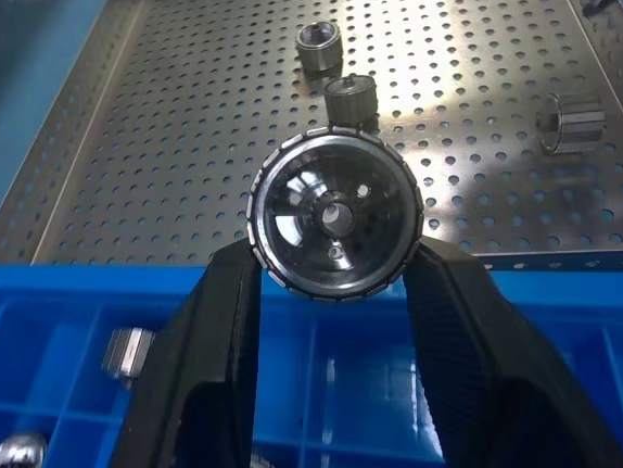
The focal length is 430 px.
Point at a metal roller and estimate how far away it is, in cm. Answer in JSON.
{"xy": [571, 119], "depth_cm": 24.2}
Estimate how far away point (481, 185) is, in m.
0.250
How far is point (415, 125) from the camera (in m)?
0.289
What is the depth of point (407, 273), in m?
0.100
